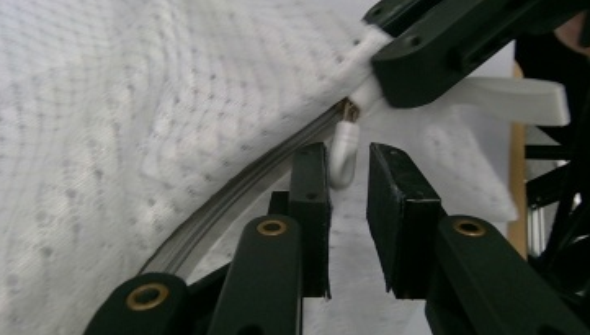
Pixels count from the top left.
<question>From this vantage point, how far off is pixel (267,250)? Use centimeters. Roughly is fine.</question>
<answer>6</answer>
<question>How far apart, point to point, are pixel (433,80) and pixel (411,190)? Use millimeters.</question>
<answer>51</answer>
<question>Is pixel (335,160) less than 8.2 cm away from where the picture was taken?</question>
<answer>No</answer>
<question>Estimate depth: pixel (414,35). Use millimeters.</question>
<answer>111</answer>
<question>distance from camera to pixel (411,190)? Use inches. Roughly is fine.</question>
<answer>3</answer>
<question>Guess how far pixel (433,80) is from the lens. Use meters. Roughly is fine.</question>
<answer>0.11</answer>
